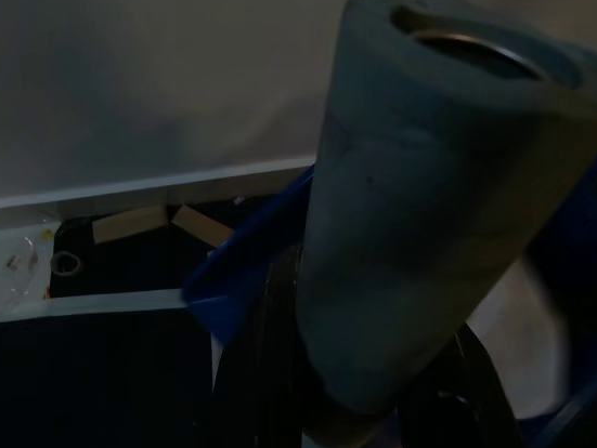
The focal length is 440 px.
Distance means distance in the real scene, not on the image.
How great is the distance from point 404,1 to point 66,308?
2.360ft

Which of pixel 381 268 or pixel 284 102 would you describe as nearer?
pixel 381 268

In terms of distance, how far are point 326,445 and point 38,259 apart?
2.387 ft

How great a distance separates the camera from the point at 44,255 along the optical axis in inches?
27.16

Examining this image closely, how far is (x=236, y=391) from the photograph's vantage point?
2.41 inches

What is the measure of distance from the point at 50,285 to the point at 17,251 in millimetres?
80

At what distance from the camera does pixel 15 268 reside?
690 mm

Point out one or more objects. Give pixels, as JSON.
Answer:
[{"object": "grey foam handle", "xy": [433, 190]}]

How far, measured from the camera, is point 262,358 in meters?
0.064

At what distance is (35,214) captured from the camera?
26.67 inches

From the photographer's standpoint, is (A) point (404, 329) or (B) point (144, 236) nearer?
(A) point (404, 329)

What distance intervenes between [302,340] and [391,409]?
2.3 cm

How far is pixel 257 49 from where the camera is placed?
43.3 centimetres

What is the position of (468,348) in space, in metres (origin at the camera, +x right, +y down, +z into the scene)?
(0.028, 0.020, 0.070)

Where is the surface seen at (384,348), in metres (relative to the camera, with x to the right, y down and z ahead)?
(0.012, 0.017, 0.060)

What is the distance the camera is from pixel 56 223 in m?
0.700

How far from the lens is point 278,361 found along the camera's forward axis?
6.4 centimetres

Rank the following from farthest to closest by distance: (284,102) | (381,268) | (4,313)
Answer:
(4,313), (284,102), (381,268)
